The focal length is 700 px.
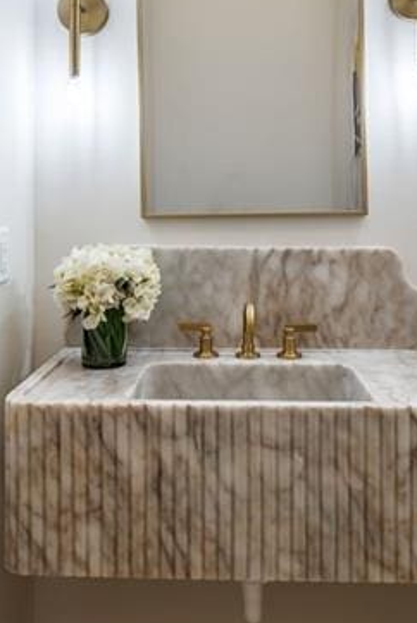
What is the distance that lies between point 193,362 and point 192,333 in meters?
0.11

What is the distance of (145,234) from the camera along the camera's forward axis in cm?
170

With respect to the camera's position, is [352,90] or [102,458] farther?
[352,90]

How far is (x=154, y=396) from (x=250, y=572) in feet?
1.52

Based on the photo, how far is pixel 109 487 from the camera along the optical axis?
123cm

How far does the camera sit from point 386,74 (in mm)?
1613

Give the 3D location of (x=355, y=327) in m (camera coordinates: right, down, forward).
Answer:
(0.35, 0.03, 1.65)

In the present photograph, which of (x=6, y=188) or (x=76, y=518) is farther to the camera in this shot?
(x=6, y=188)

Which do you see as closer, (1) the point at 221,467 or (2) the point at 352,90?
(1) the point at 221,467

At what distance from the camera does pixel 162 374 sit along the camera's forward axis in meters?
1.57

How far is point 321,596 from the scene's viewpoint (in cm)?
174

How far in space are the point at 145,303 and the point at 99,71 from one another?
61 centimetres

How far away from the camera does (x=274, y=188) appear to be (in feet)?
5.45

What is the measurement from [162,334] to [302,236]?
0.41 m

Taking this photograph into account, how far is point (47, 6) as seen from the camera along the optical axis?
1663 mm

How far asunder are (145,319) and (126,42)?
0.68 metres

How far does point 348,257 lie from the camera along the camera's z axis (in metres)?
1.64

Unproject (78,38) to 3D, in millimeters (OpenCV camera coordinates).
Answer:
(-309, -651, 1625)

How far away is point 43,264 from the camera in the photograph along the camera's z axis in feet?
5.63

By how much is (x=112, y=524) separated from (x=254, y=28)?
3.71 ft

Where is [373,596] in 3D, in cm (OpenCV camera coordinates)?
(39, 66, 173)
